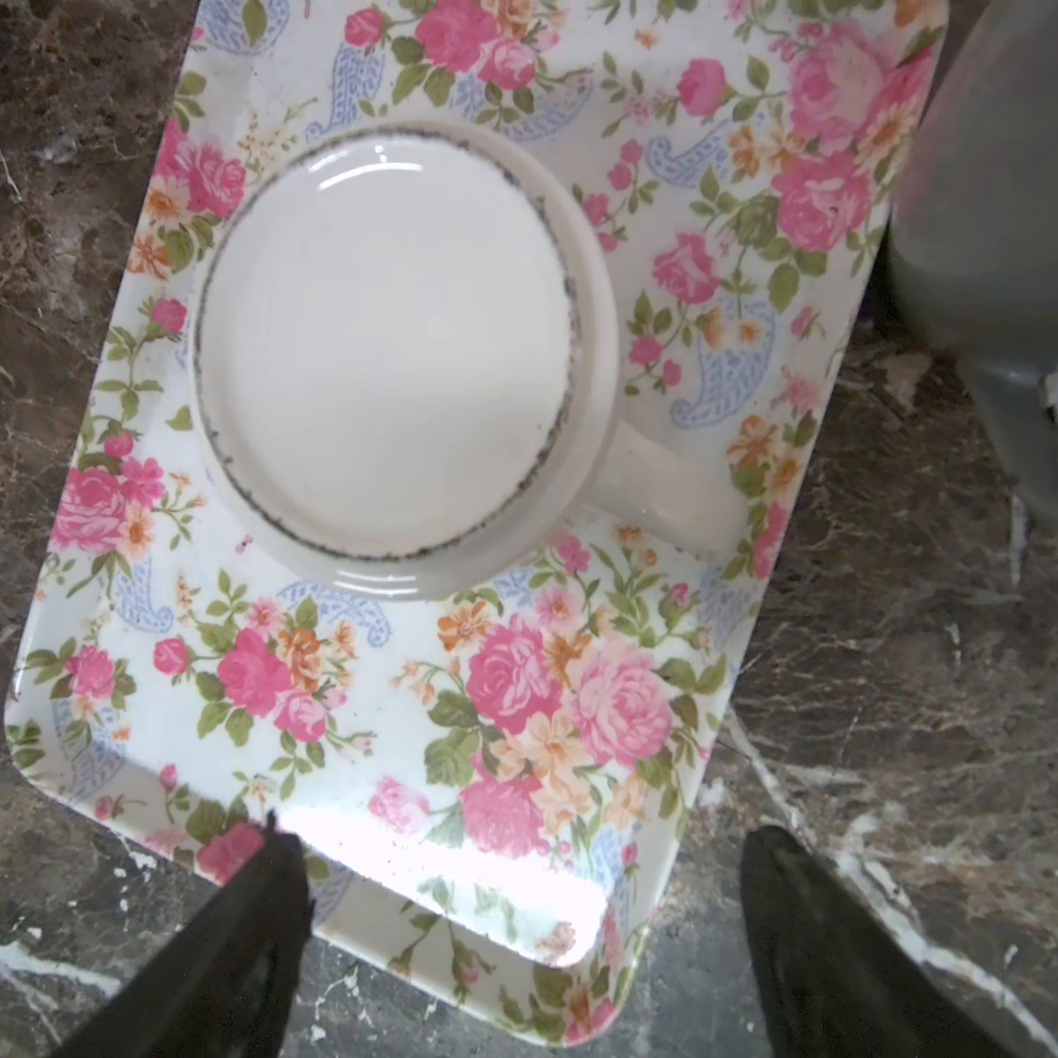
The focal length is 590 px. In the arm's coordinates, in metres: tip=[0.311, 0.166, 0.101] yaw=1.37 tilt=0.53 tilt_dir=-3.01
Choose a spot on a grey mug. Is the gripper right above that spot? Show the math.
Grey mug: pixel (1056, 274)
Where the gripper would land: (577, 715)
Gap right in the image ≈ 0.089 m
Gap up in the image ≈ 0.091 m
Image right, in the arm's axes = (cos(yaw), sin(yaw)) = (cos(1.37), sin(1.37)) = (0.199, 0.980)
Image up, in the arm's axes = (-sin(yaw), cos(yaw)) = (-0.980, 0.199)
Move = gap right · image right + gap up · image up = 0.089 · (0.199, 0.980) + 0.091 · (-0.980, 0.199) = (-0.071, 0.105) m
New position = tip + move = (0.311, 0.166) + (-0.071, 0.105) = (0.240, 0.271) m
Distance to move = √((-0.071)² + 0.105²) = 0.127 m
Lined up (within 0.02 m)? 0.127 ≥ 0.02, so no
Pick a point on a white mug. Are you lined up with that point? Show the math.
White mug: pixel (389, 367)
Where the gripper would land: (577, 715)
Gap right in the image ≈ -0.023 m
Gap up in the image ≈ 0.076 m
Image right, in the arm's axes = (cos(yaw), sin(yaw)) = (cos(1.37), sin(1.37)) = (0.199, 0.980)
Image up, in the arm's axes = (-sin(yaw), cos(yaw)) = (-0.980, 0.199)
Move = gap right · image right + gap up · image up = -0.023 · (0.199, 0.980) + 0.076 · (-0.980, 0.199) = (-0.079, -0.007) m
New position = tip + move = (0.311, 0.166) + (-0.079, -0.007) = (0.232, 0.159) m
Distance to move = √((-0.079)² + (-0.007)²) = 0.079 m
Lined up (within 0.02 m)? 0.079 ≥ 0.02, so no
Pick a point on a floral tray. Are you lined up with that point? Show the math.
Floral tray: pixel (508, 715)
Where the gripper would land: (577, 715)
Gap right in the image ≈ -0.020 m
Gap up in the image ≈ -0.001 m
Image right, in the arm's axes = (cos(yaw), sin(yaw)) = (cos(1.37), sin(1.37)) = (0.199, 0.980)
Image up, in the arm's axes = (-sin(yaw), cos(yaw)) = (-0.980, 0.199)
Move = gap right · image right + gap up · image up = -0.020 · (0.199, 0.980) + (-0.001) · (-0.980, 0.199) = (-0.003, -0.020) m
New position = tip + move = (0.311, 0.166) + (-0.003, -0.020) = (0.308, 0.146) m
Distance to move = √((-0.003)² + (-0.020)²) = 0.02022 m
Lined up (within 0.02 m)? 0.02022 ≥ 0.02, so no
